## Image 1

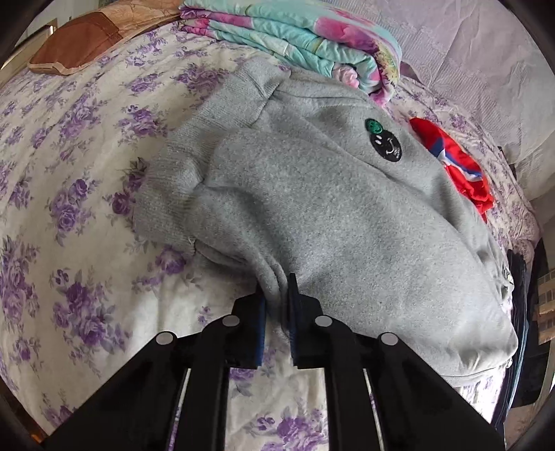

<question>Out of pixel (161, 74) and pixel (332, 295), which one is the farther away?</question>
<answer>pixel (161, 74)</answer>
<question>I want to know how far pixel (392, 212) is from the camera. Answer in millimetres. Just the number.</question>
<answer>121</answer>
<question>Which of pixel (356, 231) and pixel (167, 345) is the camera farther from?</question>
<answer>pixel (356, 231)</answer>
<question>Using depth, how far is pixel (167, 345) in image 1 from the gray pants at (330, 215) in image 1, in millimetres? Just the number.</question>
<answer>101</answer>
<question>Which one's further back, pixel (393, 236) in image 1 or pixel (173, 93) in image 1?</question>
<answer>pixel (173, 93) in image 1</answer>
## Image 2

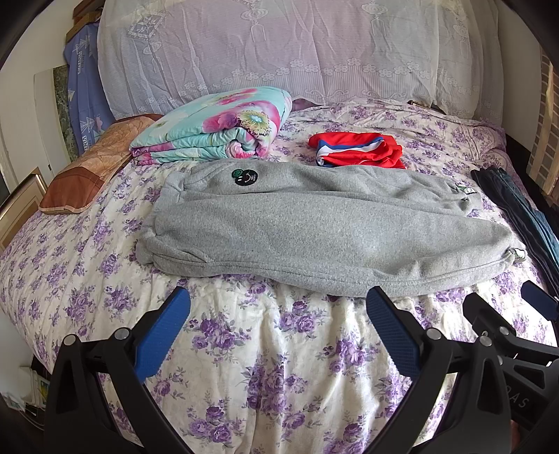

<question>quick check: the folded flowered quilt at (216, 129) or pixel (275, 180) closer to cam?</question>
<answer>pixel (275, 180)</answer>
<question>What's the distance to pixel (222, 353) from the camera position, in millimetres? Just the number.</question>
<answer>185</answer>
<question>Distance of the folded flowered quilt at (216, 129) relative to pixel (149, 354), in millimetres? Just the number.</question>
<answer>510</answer>
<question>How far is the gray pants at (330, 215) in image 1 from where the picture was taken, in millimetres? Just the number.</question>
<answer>115</answer>
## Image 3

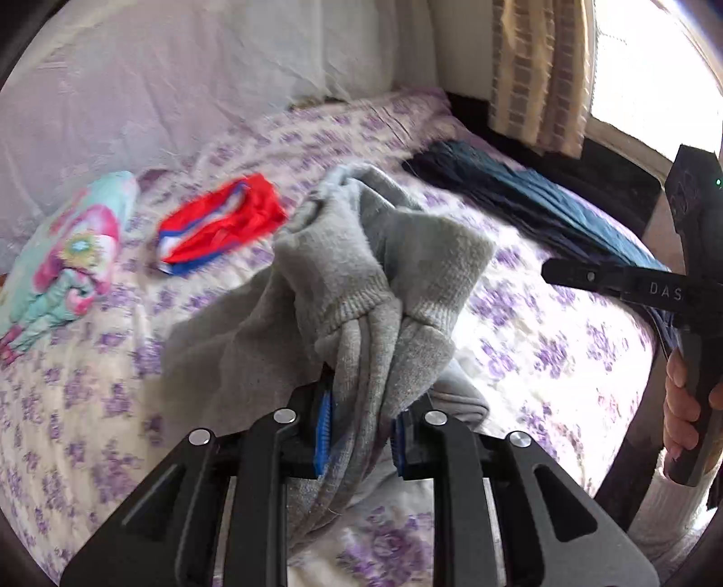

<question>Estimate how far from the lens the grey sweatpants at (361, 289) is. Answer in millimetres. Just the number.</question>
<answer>106</answer>
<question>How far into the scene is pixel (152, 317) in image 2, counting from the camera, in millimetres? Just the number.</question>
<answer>76</answer>
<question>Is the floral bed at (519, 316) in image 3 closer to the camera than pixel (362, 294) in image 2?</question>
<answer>No.</answer>
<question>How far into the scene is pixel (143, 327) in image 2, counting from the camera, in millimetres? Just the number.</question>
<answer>68</answer>
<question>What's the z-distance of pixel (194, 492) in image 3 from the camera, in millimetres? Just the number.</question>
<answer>46</answer>
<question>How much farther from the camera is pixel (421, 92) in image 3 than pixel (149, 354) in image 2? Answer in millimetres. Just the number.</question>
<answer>663</answer>
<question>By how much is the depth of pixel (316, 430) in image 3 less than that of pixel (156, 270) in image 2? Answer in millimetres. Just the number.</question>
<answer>192</answer>
